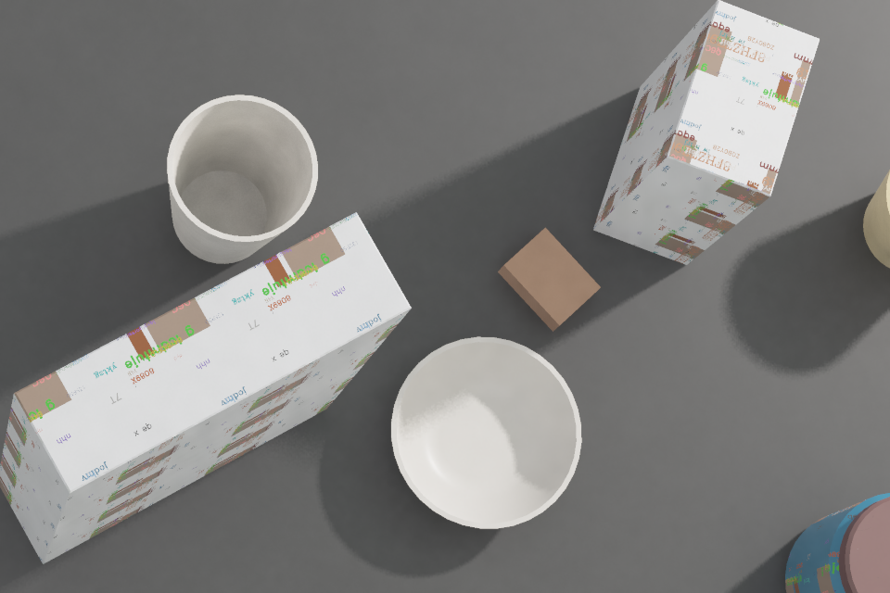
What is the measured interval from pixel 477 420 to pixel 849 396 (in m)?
0.227

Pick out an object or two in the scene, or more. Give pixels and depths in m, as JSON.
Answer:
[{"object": "block", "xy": [549, 279], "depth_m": 1.640}, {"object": "cup", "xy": [238, 176], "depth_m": 1.633}]

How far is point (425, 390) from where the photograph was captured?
1.617 meters

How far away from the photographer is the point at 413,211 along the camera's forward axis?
165.2cm

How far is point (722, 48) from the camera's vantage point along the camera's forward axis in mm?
1521

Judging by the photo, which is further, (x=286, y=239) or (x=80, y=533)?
(x=286, y=239)

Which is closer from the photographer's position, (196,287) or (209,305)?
(209,305)

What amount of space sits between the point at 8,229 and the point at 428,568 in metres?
0.308

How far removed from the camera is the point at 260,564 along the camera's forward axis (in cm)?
159.3

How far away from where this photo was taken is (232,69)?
1.650 meters

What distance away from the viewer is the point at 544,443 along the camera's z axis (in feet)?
5.337

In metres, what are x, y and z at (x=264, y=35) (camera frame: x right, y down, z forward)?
(-0.106, -0.153, 1.658)

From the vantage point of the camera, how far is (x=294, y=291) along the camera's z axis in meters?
1.329

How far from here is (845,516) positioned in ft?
5.151

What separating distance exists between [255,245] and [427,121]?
17.3 cm

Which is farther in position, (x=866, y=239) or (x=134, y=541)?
(x=866, y=239)

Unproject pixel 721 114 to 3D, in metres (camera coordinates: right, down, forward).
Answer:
(0.148, -0.098, 1.514)

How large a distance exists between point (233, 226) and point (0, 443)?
182 mm
